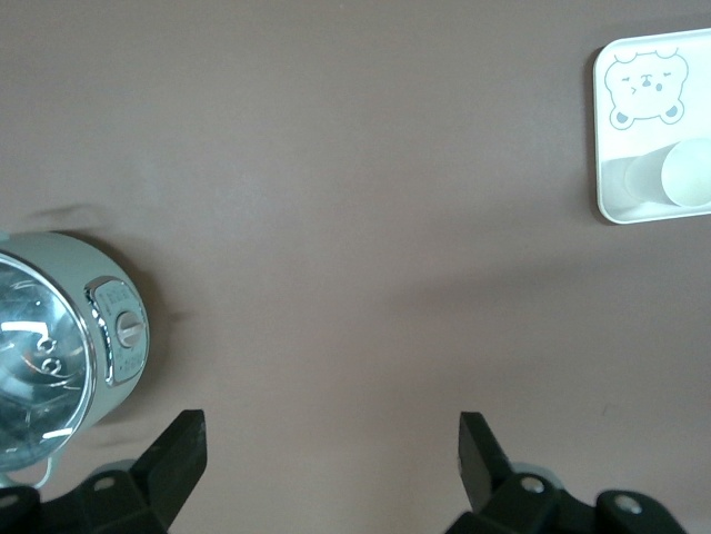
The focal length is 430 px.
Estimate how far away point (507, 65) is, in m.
0.52
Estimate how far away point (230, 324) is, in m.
0.57
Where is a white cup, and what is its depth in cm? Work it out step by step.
Position in the image: (672, 175)
Endpoints: (667, 147), (667, 203)
Apparent size = 203 - 147 = 56 px
Physical size ≈ 6.0 cm
Distance = focal length · physical size / apparent size = 430 · 6.0 / 56 = 46.1 cm
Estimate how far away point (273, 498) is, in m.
0.60
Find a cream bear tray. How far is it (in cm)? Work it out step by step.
Position in the image: (652, 95)
Endpoints: (652, 36), (652, 219)
Apparent size = 219 - 36 = 183 px
Physical size ≈ 22.1 cm
Distance = focal length · physical size / apparent size = 430 · 22.1 / 183 = 51.9 cm
